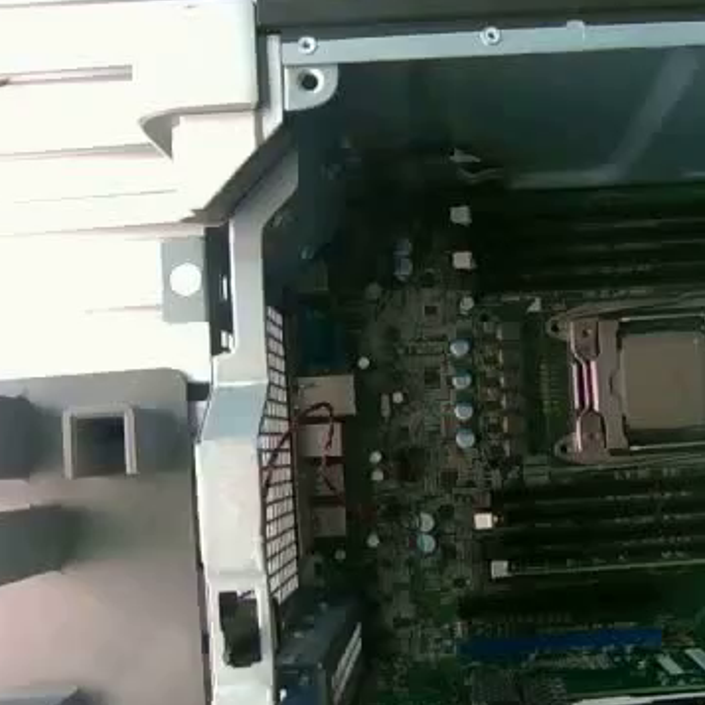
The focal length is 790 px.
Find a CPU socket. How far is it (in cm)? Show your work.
Pixel: (662, 370)
Edges: (656, 301), (667, 457)
Apparent span = √((667 - 656)² + (457 - 301)²) = 156 px
Physical span ≈ 7.1 cm
Depth = focal length × physical span / apparent span = 790 × 7.1 / 156 = 36.0 cm
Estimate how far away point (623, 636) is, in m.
0.344
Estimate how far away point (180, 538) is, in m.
0.365
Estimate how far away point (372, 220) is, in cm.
35.8
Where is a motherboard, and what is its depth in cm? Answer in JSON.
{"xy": [632, 459], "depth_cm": 35.6}
